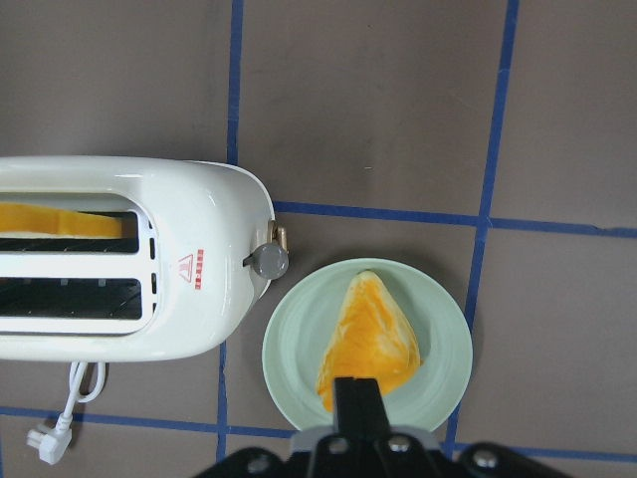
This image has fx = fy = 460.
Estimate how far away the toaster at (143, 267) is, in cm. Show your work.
Real size ~ 12.8 cm
Opposite edges: (143, 158), (143, 360)
Size in the image = 360 - 158 = 202 px
Distance = focal length * real size / size in the image = 460 * 12.8 / 202 = 29.1 cm
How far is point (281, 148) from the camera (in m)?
0.43
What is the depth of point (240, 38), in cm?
41.2
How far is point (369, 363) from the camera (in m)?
0.41
